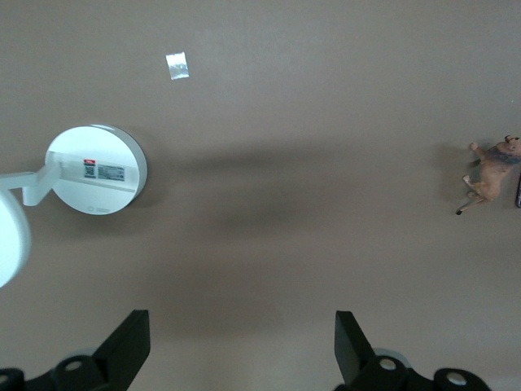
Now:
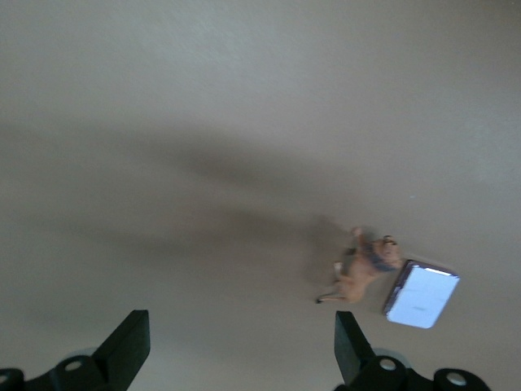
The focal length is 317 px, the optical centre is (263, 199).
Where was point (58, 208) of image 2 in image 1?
[250, 207]
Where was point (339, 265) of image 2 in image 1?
[467, 178]
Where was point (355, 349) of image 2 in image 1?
on the gripper
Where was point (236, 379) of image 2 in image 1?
[410, 298]
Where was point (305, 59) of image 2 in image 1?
[393, 30]
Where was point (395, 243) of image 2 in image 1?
[517, 138]
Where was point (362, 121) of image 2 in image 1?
[451, 57]
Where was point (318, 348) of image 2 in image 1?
[470, 253]
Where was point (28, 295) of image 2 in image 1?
[246, 277]
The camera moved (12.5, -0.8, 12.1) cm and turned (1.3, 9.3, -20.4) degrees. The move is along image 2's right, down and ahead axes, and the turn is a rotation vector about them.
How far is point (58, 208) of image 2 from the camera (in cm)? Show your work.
Same point in image 1: (250, 207)
Lens distortion: small
With the camera's turn undone = (250, 207) rotated by (-1.3, -9.3, 20.4) degrees = (195, 200)
Disparity in x = 195 - 58 = 137 px
Pixels from centre = 195 - 263 = -68 px
Depth = (focal length * move right - pixels from centre * move ahead) / disparity = (317 * 12.5 - (-68) * 12.1) / 137 = (3962.5 - (-822.8)) / 137 = 4785.3 / 137 = 34.9 cm
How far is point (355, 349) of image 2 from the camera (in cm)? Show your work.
Same point in image 1: it moves with the camera, so can't triangulate
Depth by eye ≈ 11.6 cm
